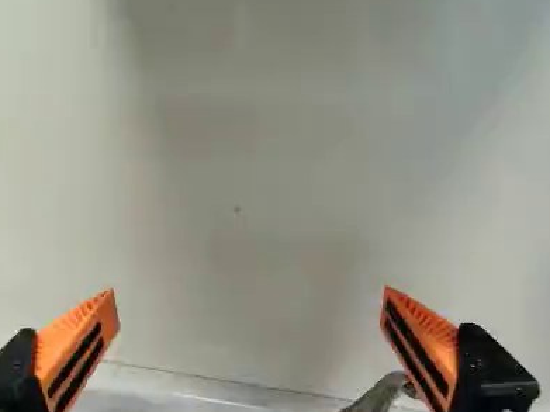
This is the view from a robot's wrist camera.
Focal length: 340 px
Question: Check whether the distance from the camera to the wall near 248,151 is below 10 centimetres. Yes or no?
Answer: No.

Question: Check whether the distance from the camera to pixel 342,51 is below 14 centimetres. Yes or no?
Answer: No.

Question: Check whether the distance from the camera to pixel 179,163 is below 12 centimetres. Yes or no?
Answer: No.

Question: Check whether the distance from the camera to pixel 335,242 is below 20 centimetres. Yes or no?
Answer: No.

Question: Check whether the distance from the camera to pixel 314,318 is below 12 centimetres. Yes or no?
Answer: No.

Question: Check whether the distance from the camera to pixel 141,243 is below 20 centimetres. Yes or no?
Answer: No.

